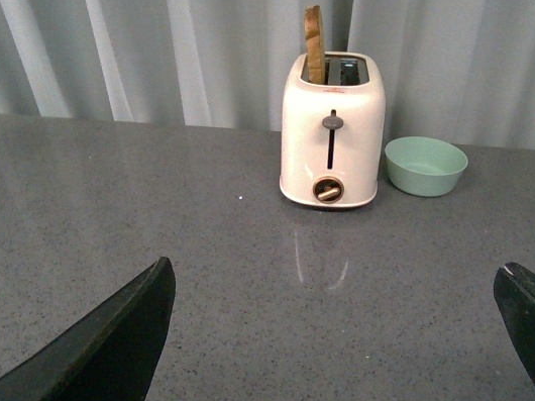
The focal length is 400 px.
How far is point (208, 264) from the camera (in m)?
0.459
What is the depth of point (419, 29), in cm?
65.5
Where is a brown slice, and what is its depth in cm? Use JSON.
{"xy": [315, 44], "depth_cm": 50.4}
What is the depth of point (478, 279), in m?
0.444
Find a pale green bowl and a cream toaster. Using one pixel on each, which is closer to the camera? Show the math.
Pale green bowl: pixel (425, 165), depth ~ 65.7 cm
Cream toaster: pixel (333, 130), depth ~ 47.0 cm
Depths: 47.0 < 65.7
Closer: cream toaster
